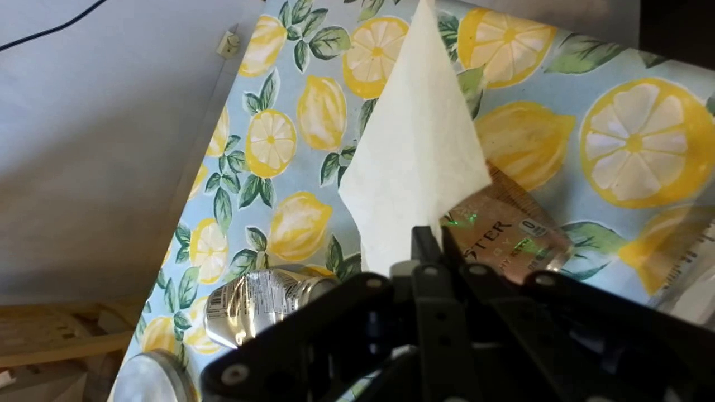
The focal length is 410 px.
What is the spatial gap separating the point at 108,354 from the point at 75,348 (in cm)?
11.2

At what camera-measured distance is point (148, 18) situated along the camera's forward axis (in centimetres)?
121.8

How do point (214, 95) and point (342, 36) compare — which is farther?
point (214, 95)

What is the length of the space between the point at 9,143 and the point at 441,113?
4.676 ft

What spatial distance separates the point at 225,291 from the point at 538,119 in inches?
12.71

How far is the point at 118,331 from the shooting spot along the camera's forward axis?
129.4cm

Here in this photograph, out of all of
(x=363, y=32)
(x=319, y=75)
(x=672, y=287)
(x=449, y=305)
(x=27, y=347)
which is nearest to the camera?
(x=449, y=305)

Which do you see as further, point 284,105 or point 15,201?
point 15,201

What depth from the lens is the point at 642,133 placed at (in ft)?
0.85

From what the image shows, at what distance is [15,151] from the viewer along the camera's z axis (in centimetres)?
117.7

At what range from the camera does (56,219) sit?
1.36m

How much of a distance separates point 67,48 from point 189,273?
3.268 ft

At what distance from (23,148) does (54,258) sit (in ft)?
1.42

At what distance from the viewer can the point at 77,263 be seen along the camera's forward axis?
1.50 metres

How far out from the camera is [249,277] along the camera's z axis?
0.41 m

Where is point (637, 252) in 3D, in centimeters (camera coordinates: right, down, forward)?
(17.3, 3.0, 25.6)

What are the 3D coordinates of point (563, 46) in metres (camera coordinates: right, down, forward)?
(0.143, -0.111, 0.287)

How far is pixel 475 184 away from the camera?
173 mm

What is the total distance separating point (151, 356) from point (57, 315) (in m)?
1.06

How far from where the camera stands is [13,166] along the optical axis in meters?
1.19

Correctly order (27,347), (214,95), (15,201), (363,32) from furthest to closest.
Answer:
(214,95) > (15,201) > (27,347) > (363,32)

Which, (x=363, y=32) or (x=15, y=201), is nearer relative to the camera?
(x=363, y=32)

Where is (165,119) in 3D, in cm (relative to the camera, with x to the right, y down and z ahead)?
(-68.2, -29.6, 143.6)
